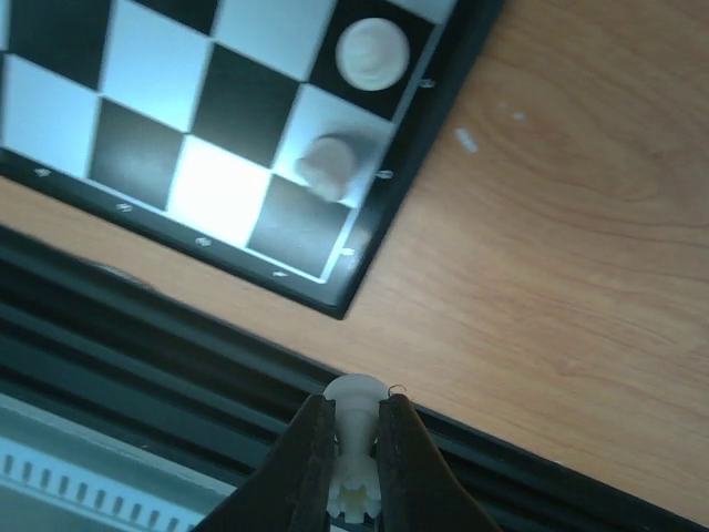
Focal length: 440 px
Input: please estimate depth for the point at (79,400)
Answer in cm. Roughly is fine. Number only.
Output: 23
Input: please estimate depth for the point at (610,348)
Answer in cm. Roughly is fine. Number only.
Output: 19
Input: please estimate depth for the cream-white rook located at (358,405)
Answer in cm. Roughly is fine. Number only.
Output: 10
